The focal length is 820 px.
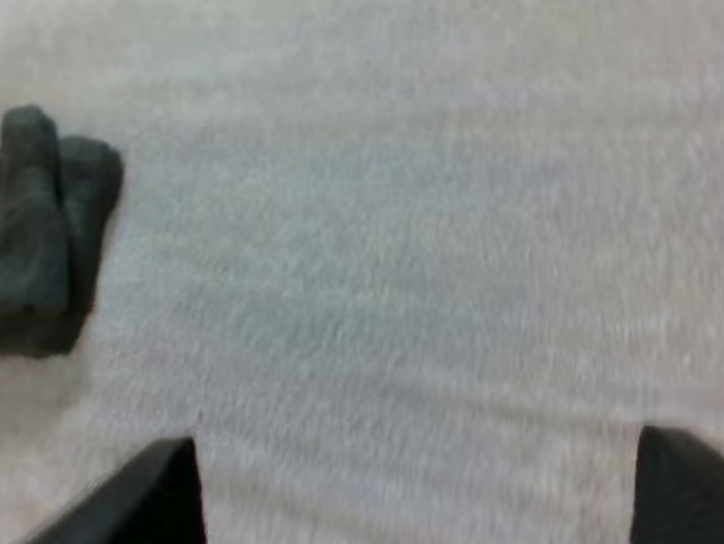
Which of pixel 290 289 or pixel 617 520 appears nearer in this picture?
pixel 617 520

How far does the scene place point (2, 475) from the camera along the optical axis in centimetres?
53.1

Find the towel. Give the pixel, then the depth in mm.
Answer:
(7, 233), 571 mm

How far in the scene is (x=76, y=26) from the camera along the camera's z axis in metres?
0.697

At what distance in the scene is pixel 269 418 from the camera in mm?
459

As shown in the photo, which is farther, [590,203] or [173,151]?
[173,151]

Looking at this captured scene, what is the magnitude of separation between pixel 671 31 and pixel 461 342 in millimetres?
200

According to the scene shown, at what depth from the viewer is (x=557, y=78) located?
0.465 m

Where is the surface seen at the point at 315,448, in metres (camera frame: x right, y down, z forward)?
(-0.025, 0.094, 0.439)

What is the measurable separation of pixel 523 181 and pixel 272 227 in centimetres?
16.0

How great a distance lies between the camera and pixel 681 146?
0.416m

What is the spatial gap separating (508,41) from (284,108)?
0.504 feet

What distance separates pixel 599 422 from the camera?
0.379 m

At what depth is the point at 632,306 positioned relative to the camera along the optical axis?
394 mm

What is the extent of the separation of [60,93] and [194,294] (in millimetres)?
256

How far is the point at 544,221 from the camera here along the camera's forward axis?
43.3cm

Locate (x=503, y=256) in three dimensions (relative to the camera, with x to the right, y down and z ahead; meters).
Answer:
(0.074, -0.008, 0.435)
